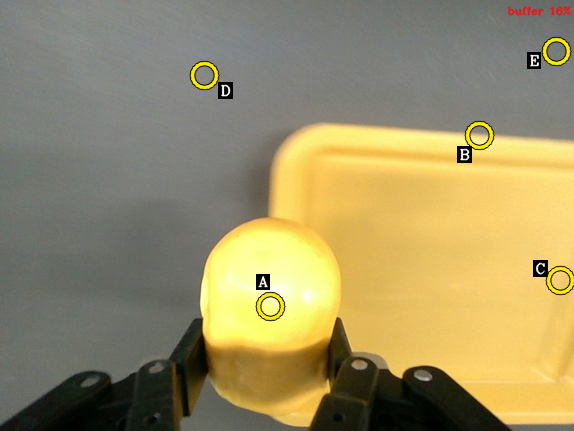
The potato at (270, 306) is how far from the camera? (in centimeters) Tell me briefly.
The camera is 13.4 centimeters from the potato at (270, 306).
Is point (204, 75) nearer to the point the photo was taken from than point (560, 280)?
yes
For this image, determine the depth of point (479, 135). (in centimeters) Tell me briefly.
About 26.5 centimeters from the camera.
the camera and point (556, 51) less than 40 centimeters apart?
yes
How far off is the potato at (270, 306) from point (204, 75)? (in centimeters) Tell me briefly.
Best guess: 17.8 centimeters.
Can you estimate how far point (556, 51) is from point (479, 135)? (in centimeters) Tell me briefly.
Roughly 7.5 centimeters in a straight line.
